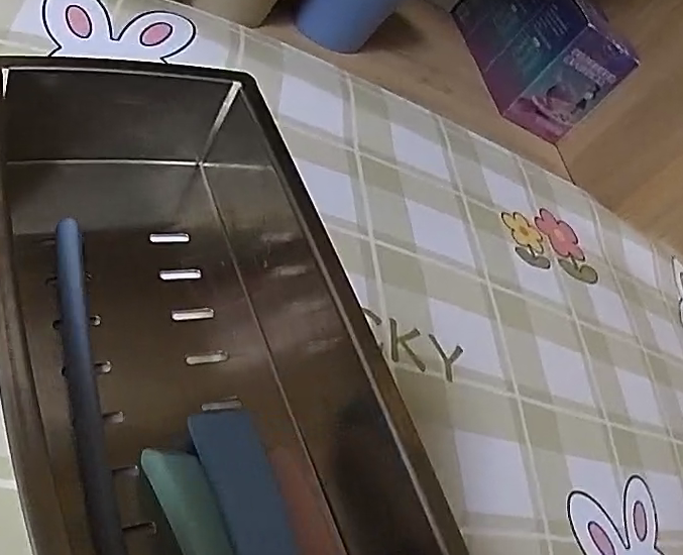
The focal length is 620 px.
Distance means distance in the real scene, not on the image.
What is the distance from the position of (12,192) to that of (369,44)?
32.9 centimetres

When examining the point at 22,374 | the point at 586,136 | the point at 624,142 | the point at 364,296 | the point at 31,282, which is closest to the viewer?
the point at 22,374

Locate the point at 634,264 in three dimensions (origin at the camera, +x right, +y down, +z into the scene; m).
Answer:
(0.209, -0.018, 0.414)

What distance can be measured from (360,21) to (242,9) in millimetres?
81

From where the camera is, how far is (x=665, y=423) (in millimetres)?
316

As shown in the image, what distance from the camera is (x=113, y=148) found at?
216mm

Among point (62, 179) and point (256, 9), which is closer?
point (62, 179)

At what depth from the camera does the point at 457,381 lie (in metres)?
0.239

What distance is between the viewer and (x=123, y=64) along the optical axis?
195 mm

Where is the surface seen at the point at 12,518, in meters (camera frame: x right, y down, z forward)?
(-0.082, 0.055, 0.130)

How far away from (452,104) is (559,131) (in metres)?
0.115

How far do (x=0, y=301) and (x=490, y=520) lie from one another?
0.570ft

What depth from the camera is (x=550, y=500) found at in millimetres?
227

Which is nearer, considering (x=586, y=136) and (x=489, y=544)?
(x=489, y=544)

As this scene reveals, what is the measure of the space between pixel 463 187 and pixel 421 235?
0.225 feet

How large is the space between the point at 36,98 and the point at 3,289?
0.299 ft

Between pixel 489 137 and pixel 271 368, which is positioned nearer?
pixel 271 368

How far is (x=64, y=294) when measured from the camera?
169 mm

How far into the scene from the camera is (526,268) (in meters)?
0.322

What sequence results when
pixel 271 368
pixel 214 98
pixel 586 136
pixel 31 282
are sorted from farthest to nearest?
pixel 586 136 > pixel 214 98 > pixel 271 368 > pixel 31 282

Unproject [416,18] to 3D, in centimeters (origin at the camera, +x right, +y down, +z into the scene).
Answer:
(6.8, -24.7, 54.8)

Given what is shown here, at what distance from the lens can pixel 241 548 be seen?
5.15 inches

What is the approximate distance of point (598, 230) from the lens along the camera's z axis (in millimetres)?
410
